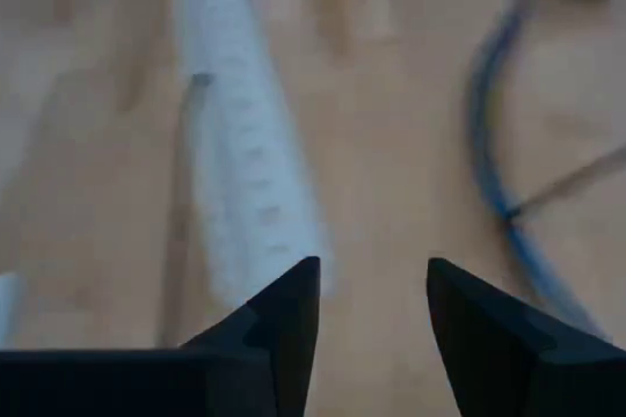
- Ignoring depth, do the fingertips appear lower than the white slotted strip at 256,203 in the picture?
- Yes
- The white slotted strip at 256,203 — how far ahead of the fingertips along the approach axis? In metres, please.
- Approximately 0.145 m
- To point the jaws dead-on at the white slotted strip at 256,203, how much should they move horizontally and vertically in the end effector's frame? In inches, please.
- 2.6 in to the left, then 1.2 in down
